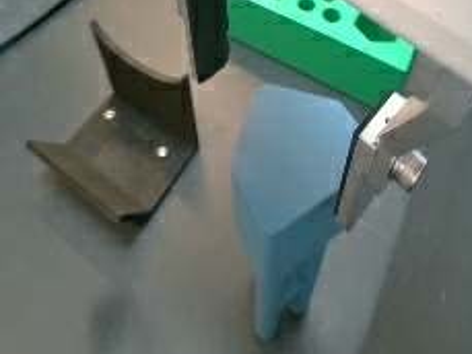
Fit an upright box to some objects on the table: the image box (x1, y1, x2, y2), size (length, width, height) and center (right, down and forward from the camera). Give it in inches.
- blue plastic block: [231, 86, 357, 340], [2.5, 2.0, 5.9], [1.1, 1.6, 8.0] in
- black curved bracket: [27, 23, 198, 222], [4.6, 4.1, 2.4], [-4.6, -1.1, 12.5] in

